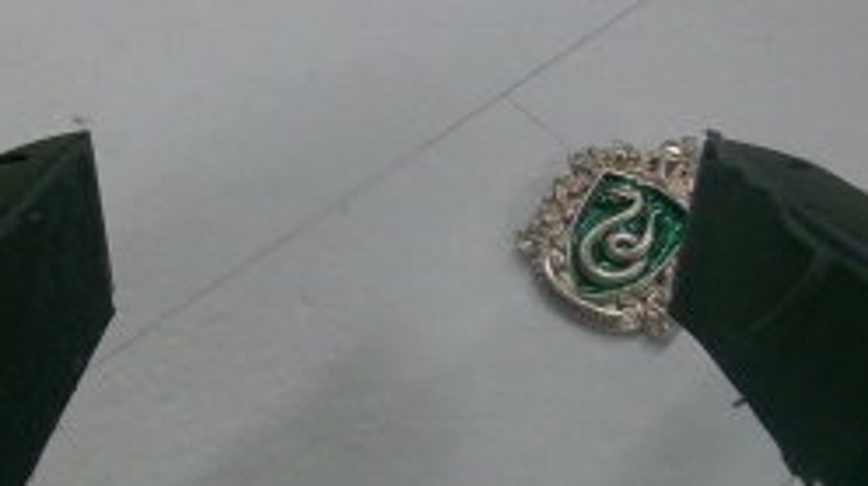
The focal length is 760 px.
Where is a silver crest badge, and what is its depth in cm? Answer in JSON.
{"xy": [603, 232], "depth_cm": 14.3}
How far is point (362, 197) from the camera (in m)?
0.163
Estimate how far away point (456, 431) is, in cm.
13.5
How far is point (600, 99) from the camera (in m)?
0.171
